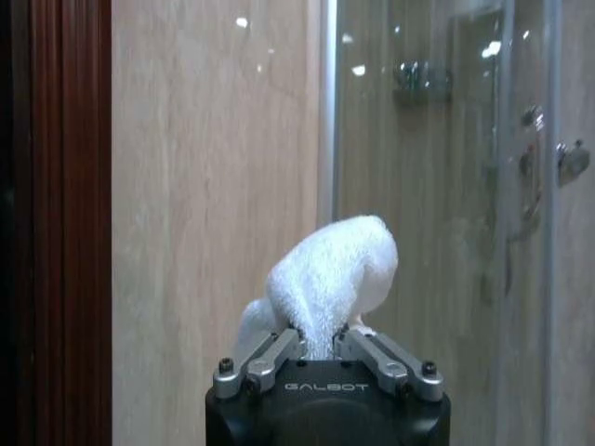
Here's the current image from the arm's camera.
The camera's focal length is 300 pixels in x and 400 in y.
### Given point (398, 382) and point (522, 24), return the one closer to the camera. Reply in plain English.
Of point (398, 382) and point (522, 24), the lower depth value goes to point (398, 382).

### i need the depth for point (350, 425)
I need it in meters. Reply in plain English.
From the viewpoint of this photo, point (350, 425) is 0.107 m away.

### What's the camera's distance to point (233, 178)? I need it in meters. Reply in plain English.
Relative to the camera, point (233, 178) sits at a depth of 0.508 m.

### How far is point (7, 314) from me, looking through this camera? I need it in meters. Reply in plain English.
Seen from the camera, point (7, 314) lies at a depth of 0.302 m.

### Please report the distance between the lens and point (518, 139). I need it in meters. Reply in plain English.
Point (518, 139) appears at a camera distance of 0.575 m.

